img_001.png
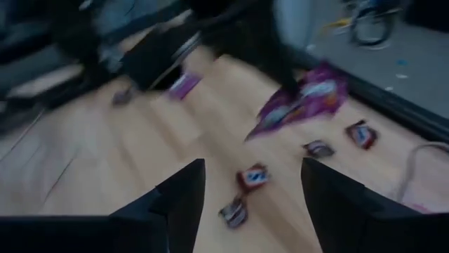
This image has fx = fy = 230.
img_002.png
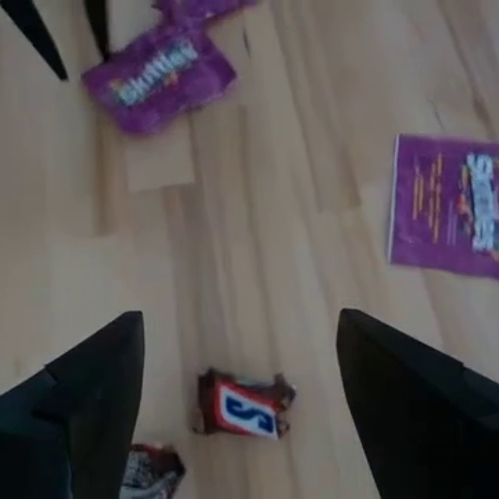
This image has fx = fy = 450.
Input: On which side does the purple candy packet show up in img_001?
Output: Right.
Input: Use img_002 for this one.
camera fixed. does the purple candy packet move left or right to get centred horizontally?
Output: Right.
